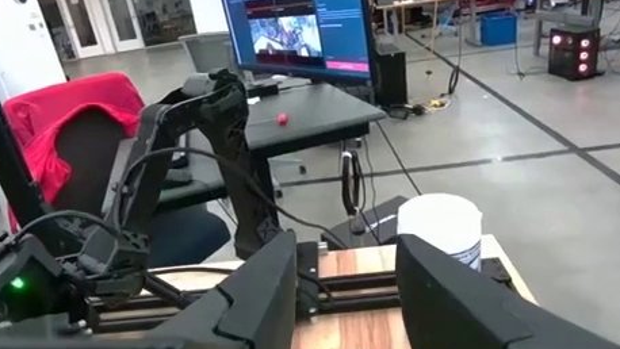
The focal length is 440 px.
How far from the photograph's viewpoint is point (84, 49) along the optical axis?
17.215 feet

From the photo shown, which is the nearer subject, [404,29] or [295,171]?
[295,171]

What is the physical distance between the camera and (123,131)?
5.613 ft

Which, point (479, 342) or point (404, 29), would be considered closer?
point (479, 342)

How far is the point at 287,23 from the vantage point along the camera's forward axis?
1195 mm

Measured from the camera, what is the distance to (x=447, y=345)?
75 millimetres

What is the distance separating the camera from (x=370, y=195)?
9.864 feet

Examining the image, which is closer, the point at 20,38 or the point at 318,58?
the point at 318,58

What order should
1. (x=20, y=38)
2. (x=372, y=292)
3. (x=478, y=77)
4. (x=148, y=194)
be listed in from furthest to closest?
(x=478, y=77), (x=20, y=38), (x=372, y=292), (x=148, y=194)

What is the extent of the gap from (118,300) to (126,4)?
5.62m

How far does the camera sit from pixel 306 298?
2.412 feet

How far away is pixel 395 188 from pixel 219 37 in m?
1.52

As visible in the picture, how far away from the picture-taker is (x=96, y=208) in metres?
1.60

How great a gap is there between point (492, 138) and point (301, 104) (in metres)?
2.60

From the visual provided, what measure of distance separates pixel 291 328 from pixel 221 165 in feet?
1.75

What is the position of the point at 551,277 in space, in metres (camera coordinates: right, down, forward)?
(1.114, 0.478, 2.022)

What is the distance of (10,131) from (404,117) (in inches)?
155.68

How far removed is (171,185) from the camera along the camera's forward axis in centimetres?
113.2

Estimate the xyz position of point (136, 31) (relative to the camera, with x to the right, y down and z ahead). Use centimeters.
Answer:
(-214.8, -176.3, 537.4)

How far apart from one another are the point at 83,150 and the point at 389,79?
3.38 meters

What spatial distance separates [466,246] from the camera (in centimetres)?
55.2

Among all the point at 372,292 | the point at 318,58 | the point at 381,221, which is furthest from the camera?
the point at 381,221

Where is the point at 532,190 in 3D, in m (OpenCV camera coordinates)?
(1.395, 0.097, 2.752)
